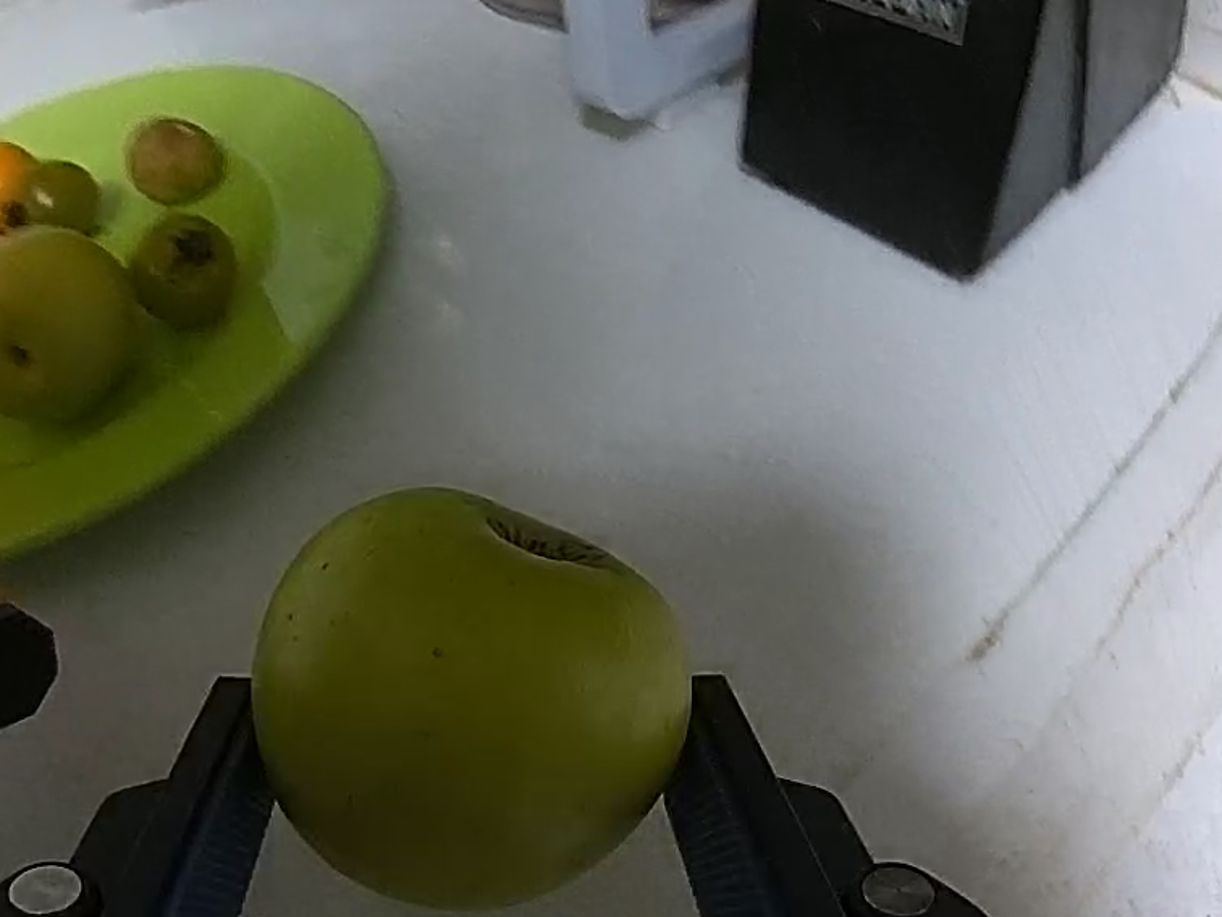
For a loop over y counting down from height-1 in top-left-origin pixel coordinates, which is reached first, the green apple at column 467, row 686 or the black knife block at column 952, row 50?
The green apple.

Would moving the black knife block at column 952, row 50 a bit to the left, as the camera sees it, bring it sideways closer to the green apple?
Yes.

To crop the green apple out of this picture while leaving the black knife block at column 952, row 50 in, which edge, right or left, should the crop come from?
Left.

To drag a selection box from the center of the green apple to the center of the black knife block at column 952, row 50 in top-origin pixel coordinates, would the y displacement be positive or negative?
Negative.

